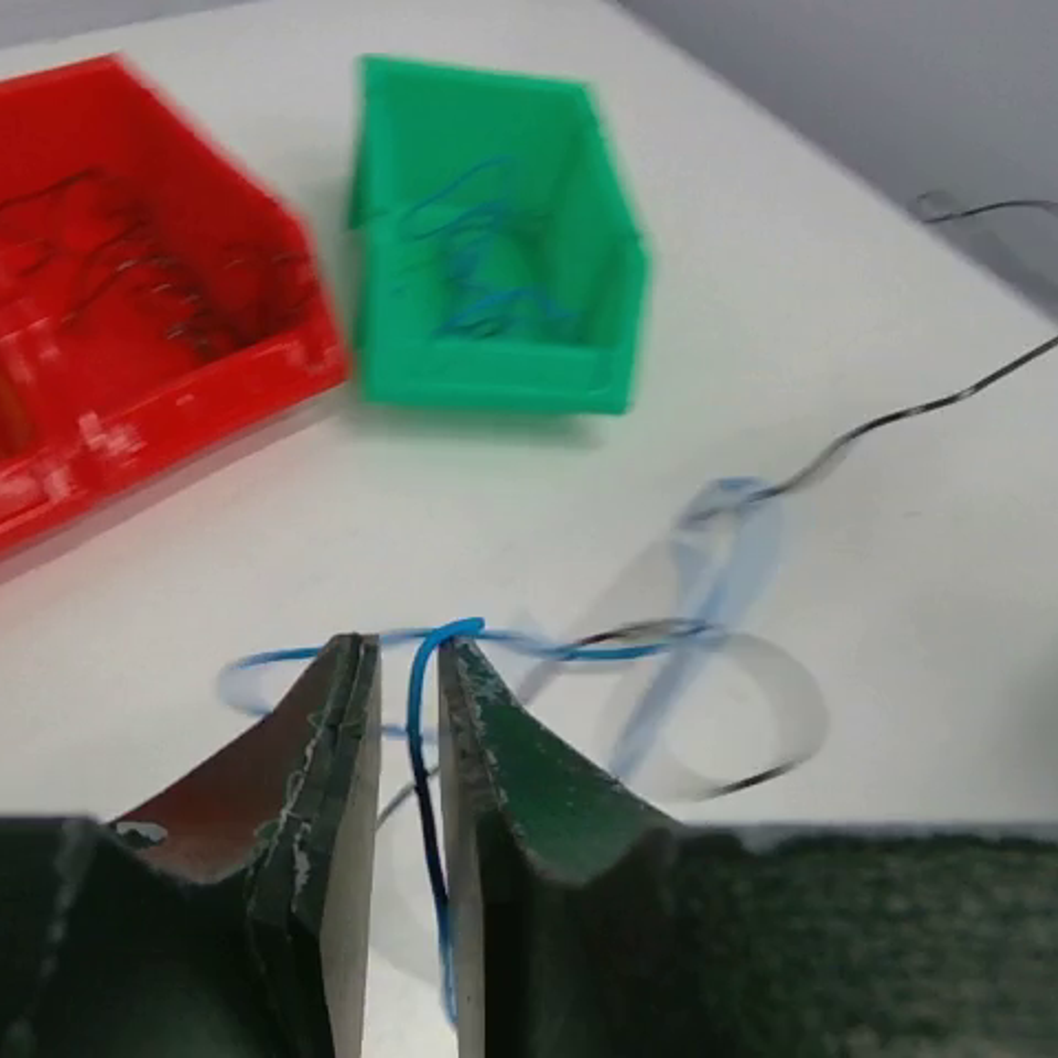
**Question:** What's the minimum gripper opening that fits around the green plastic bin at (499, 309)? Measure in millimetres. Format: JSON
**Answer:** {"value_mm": 122}

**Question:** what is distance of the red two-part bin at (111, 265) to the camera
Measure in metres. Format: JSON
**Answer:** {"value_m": 0.45}

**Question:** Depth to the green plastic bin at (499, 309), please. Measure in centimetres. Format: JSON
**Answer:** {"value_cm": 48}

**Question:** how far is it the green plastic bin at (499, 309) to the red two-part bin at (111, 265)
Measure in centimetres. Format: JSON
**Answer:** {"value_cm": 19}

